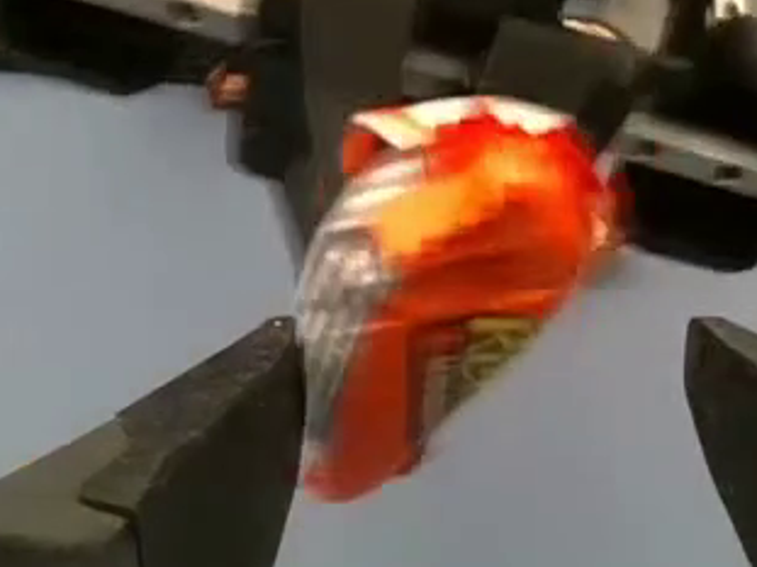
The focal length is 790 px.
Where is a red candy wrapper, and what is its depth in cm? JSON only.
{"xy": [466, 232], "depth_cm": 8.6}
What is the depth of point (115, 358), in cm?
34.2
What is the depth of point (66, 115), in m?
0.50
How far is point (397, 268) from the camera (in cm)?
8.8
